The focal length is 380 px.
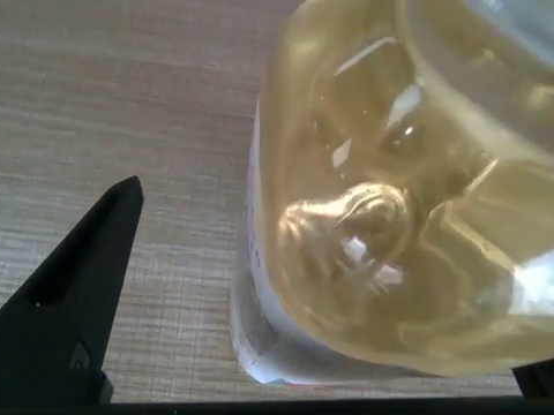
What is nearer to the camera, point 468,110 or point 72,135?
point 72,135

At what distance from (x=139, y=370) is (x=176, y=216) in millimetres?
71

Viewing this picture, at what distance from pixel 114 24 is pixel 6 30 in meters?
0.06

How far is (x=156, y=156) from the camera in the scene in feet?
0.64

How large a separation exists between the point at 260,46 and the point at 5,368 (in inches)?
9.04

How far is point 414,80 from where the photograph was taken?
0.862 ft

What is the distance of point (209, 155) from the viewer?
202 mm

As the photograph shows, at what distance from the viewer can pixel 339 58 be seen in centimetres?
26.0

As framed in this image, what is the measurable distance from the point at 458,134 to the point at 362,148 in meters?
0.07

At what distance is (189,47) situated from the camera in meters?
0.23

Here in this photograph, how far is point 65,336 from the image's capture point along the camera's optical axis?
0.07m

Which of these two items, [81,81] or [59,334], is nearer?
[59,334]

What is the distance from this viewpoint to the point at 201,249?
0.18 m

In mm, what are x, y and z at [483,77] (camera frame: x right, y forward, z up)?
(147, 273, 93)

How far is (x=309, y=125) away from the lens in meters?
0.23

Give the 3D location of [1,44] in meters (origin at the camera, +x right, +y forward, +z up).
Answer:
(-0.160, 0.207, 0.095)

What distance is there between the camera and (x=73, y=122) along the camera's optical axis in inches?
7.65

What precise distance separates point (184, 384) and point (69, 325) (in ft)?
0.31

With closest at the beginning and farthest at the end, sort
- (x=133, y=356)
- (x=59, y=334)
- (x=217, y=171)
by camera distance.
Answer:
(x=59, y=334)
(x=133, y=356)
(x=217, y=171)

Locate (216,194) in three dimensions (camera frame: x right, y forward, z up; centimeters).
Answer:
(-3.2, 19.3, 0.7)

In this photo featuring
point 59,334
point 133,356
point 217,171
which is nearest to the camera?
point 59,334

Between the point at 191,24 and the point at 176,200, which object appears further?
the point at 191,24
